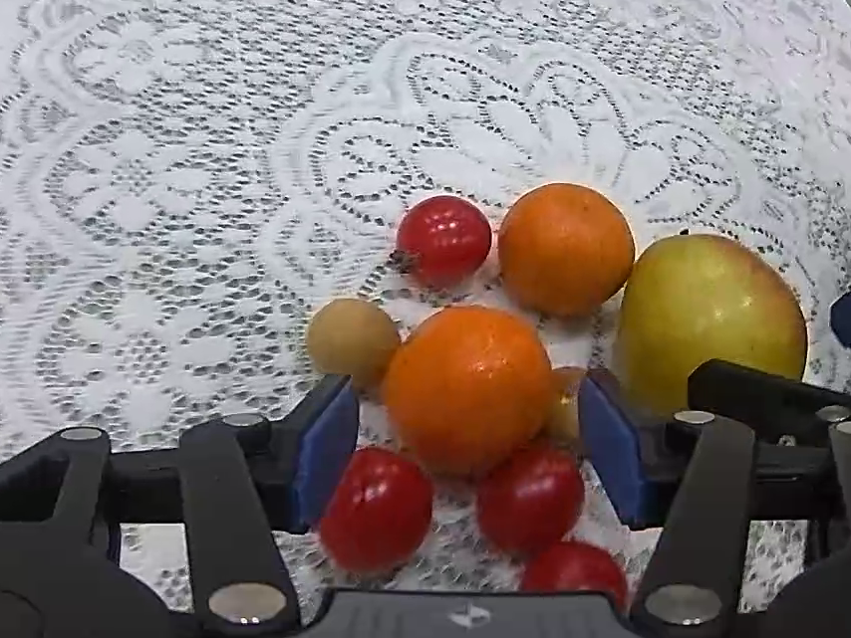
- Should the apple go left or right if it is to be horizontally centred in this photo?
- Left.
- When the apple is moved to the small red fruit at (378, 514), does it go right or left in the photo?
- Left.
- Pick the apple as your reference: is the orange at (472, 383) to the left or to the right in the frame?
- Left.
- Is the orange at (472, 383) narrower than 19 millimeters or not?
- No.
